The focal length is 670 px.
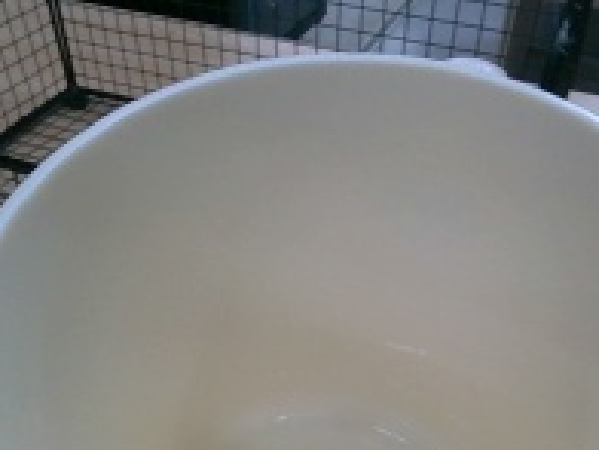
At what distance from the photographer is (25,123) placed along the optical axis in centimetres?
43.8

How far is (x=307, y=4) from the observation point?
1.95 m

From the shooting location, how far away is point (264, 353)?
12.4cm

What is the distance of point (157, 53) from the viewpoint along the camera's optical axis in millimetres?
538

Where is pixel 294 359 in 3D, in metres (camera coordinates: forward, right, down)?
(0.127, -0.001, 0.026)

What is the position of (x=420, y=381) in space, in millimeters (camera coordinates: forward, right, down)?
(125, 23, 30)

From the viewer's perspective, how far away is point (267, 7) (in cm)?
172.3

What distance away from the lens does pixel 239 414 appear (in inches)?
5.04

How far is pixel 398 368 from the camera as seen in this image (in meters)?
0.13

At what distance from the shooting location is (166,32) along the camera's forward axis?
22.47 inches

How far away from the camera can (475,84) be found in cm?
9.5
